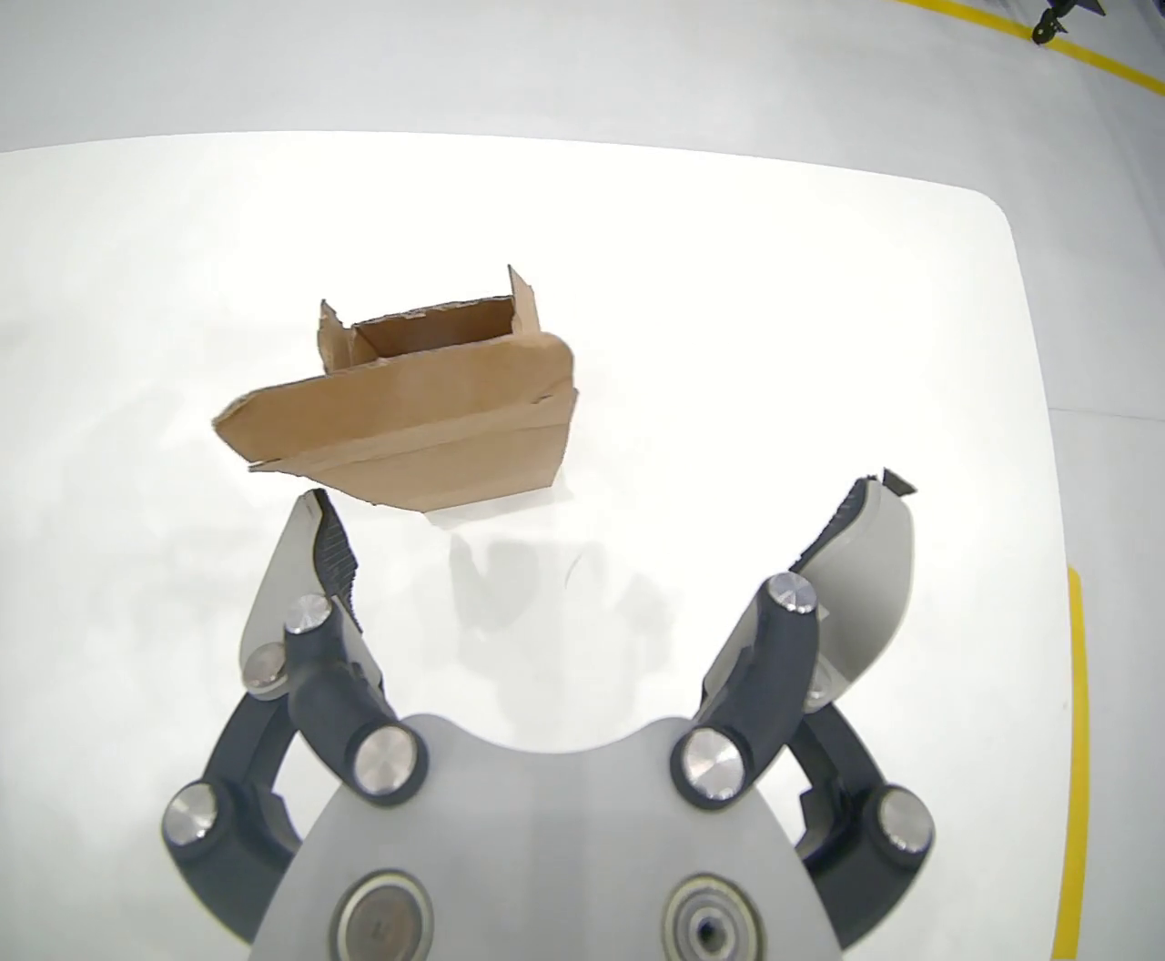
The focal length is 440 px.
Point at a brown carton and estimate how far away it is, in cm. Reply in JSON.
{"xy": [428, 419], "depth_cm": 10.4}
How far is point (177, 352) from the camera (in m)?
0.265
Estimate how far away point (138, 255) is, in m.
0.272
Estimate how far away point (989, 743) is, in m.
0.250
